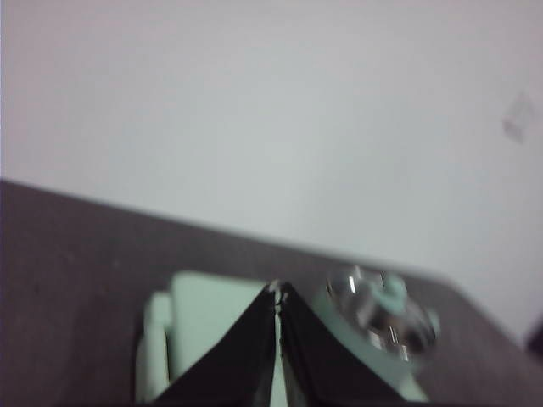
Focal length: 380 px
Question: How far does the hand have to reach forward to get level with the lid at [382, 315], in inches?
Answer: about 12.3 in

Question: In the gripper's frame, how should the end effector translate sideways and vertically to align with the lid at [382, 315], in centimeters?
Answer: 13.3 cm to the right; 23.9 cm down

